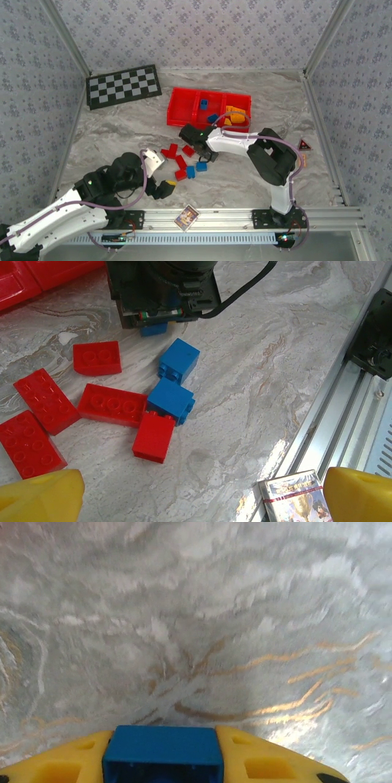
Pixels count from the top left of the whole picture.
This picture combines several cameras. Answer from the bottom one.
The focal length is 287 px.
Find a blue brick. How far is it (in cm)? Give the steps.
Location: (163, 767)
Endpoints: (103, 768), (223, 768)
Size in pixels = 223 - 103 = 120 px
Real size ~ 3.0 cm
Distance = focal length * real size / size in pixels = 287 * 3.0 / 120 = 7.2 cm
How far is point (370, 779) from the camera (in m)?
0.097
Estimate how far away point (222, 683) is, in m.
0.099
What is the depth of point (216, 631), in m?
0.097
